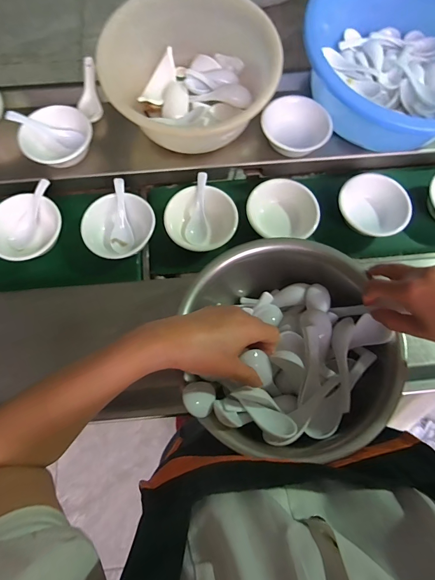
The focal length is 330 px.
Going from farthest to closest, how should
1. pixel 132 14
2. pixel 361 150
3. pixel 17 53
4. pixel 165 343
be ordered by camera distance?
pixel 17 53
pixel 361 150
pixel 132 14
pixel 165 343

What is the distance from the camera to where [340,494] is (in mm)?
261

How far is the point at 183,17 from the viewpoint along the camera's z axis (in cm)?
53.1

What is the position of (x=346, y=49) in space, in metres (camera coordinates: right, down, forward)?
(0.232, -0.432, 0.593)

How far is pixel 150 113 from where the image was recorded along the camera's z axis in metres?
0.577

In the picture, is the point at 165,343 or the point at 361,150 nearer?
the point at 165,343

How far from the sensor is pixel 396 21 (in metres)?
0.635

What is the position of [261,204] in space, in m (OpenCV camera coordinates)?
(0.072, -0.139, 0.536)

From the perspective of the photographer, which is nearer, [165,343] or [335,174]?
[165,343]

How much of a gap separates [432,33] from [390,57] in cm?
9.8

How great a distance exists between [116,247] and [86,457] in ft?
3.363

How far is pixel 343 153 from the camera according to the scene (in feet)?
1.957

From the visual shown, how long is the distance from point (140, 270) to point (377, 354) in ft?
1.216

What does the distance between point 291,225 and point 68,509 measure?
1.260 meters

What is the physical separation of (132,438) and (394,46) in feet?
4.488

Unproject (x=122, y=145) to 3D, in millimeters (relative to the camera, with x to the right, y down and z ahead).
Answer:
(-174, -264, 602)

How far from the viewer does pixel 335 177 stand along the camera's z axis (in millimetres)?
608

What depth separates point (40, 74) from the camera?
1.837 metres

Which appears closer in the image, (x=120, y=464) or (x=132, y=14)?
(x=132, y=14)

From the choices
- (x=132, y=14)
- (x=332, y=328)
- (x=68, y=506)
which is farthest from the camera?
(x=68, y=506)

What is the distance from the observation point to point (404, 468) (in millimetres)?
266

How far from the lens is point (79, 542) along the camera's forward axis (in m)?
0.214

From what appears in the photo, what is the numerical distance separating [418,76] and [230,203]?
39.7cm
